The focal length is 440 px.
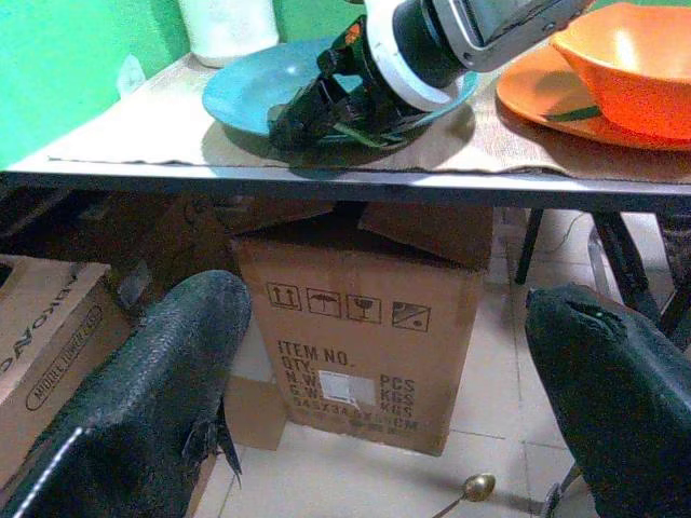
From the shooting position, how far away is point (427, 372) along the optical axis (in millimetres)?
682

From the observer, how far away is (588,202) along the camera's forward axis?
0.284 m

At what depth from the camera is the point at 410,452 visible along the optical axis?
0.836m

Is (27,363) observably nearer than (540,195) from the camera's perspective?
No

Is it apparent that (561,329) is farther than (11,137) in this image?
No

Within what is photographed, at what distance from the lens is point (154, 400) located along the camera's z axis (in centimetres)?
6.1

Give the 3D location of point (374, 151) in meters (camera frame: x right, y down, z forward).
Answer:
(0.018, -0.082, 0.333)

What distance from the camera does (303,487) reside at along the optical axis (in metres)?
0.806

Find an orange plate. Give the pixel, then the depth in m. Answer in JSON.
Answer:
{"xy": [540, 98], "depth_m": 0.352}

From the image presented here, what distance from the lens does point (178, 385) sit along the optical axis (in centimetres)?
6.6

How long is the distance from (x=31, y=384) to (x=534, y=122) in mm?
546

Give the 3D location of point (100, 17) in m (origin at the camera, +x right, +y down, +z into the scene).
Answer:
(-0.248, -0.242, 0.434)

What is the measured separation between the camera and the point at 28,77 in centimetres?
37.9

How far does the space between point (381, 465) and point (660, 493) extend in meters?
0.839

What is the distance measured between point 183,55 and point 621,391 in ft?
1.986

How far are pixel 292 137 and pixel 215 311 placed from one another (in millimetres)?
242

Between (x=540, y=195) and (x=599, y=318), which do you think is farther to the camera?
(x=540, y=195)

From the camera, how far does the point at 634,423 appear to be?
66 mm
